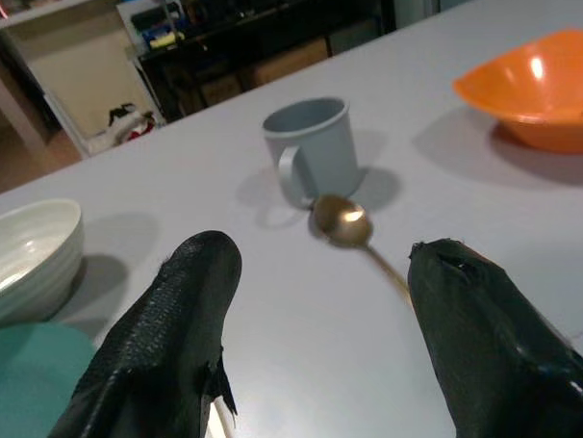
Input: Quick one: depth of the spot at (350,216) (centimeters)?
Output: The spot at (350,216) sits about 32.5 cm away.
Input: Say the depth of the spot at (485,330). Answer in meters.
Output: Around 0.066 m.
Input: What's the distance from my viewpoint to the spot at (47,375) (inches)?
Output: It's about 10.4 in away.
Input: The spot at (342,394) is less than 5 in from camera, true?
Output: No.
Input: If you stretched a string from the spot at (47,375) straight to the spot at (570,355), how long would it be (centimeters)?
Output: Around 30.5 cm.
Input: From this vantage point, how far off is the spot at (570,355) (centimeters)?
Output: Somewhere near 5.9 cm.
